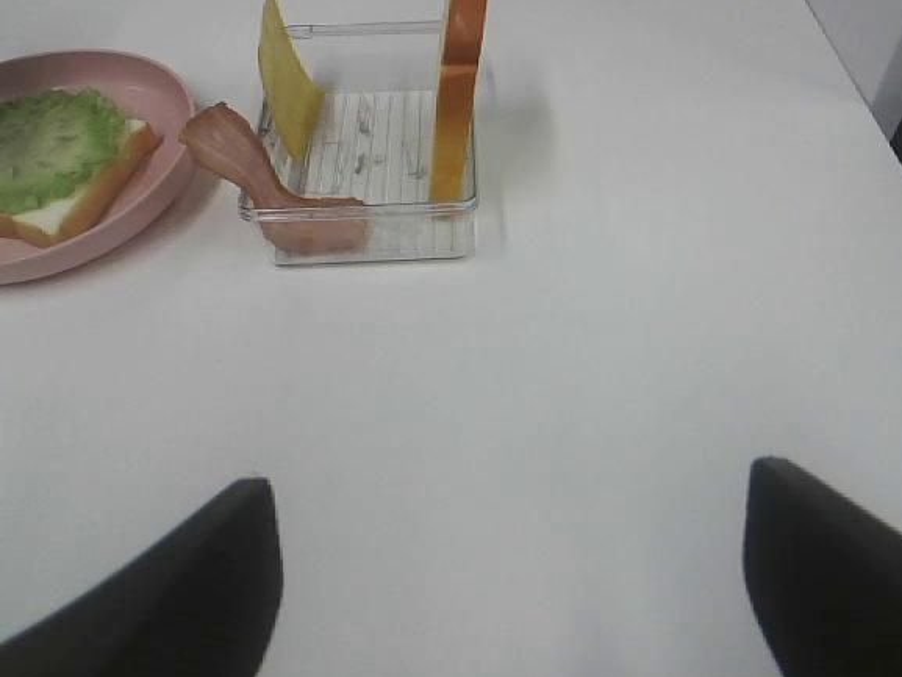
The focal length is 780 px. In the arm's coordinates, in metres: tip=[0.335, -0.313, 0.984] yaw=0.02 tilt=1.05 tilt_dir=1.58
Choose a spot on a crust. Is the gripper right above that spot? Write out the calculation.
Crust: at (85, 214)
Going straight down, the gripper lands: below the picture
Offset right in the picture ≈ -0.234 m
Offset up in the picture ≈ 0.296 m
Picture right, in the arm's axes = (cos(yaw), sin(yaw)) = (cos(0.02), sin(0.02)) = (1.000, 0.020)
Picture up, in the arm's axes = (-sin(yaw), cos(yaw)) = (-0.020, 1.000)
Move = offset right × picture right + offset up × picture up = -0.234 × (1.000, 0.020) + 0.296 × (-0.020, 1.000) = (-0.240, 0.291) m
Target = tip + move = (0.335, -0.313) + (-0.240, 0.291) = (0.095, -0.022) m
Distance to move = √((-0.240)² + 0.291²) = 0.377 m
Lined up (within 0.02 m)? 0.377 ≥ 0.02, so no
